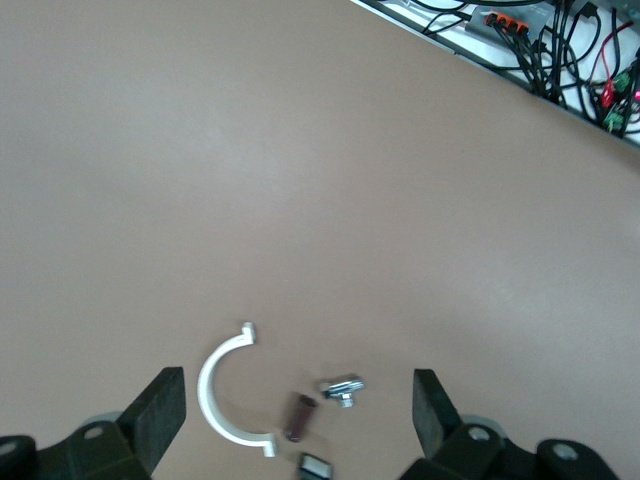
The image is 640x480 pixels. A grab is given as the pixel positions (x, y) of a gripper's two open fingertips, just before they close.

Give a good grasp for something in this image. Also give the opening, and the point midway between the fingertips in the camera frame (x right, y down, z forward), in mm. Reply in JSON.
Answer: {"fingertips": [[197, 397], [217, 394]], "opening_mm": 33, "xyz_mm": [-175, 230, 584]}

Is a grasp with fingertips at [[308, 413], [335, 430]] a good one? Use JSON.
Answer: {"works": false, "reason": "finger_hits_object"}

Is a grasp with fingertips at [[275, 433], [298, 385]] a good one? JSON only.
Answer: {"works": false, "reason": "slips"}

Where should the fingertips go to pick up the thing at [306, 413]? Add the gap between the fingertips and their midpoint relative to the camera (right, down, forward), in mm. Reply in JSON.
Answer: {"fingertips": [[285, 410], [313, 423]], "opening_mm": 46, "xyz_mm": [-35, 259, 579]}

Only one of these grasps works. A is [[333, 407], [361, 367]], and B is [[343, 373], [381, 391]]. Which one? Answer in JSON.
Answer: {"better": "A", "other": "slips"}

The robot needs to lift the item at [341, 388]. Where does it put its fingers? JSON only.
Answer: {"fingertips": [[319, 381], [357, 398]]}

